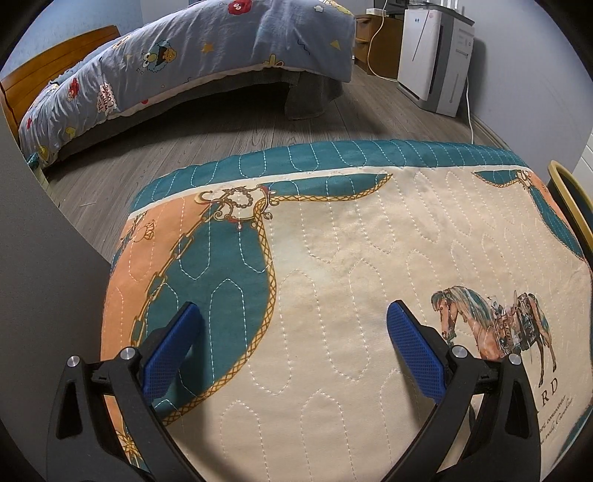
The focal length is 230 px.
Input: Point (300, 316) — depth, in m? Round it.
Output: I'd say 0.11 metres.
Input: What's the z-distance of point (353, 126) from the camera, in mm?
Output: Estimated at 692 millimetres.
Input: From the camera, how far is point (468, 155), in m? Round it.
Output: Looks like 0.17 metres.
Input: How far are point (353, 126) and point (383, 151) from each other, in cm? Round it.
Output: The distance is about 63 centimetres.
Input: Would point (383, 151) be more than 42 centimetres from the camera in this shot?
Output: no
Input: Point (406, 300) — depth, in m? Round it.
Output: 0.11 metres from the camera.
